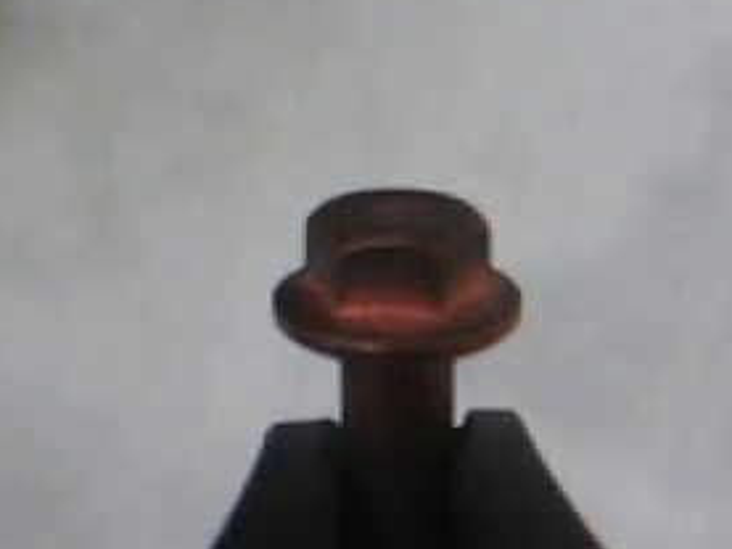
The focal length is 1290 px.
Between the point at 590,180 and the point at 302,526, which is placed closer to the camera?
the point at 302,526

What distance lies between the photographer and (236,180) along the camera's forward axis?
23.1 cm

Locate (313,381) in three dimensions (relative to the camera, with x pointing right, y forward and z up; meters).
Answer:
(-0.009, 0.229, -0.018)

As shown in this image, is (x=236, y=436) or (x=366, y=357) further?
(x=236, y=436)

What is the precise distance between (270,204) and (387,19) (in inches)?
1.55

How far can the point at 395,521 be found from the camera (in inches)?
4.05

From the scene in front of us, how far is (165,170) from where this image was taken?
231 mm

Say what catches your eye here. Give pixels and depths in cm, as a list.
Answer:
- copper bolt (395, 281): 9.8 cm

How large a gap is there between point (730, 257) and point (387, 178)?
0.062 meters

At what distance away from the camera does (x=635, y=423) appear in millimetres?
226

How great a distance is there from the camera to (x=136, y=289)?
23.1 centimetres

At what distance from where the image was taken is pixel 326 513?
10.0 cm

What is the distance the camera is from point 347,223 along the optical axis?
3.99 inches

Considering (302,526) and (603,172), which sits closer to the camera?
(302,526)

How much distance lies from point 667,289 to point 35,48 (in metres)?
0.121

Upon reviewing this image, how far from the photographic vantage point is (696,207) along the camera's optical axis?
22.6 centimetres

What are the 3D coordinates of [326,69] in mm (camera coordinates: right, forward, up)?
(-7, 230, 37)

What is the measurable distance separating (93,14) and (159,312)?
0.182 ft
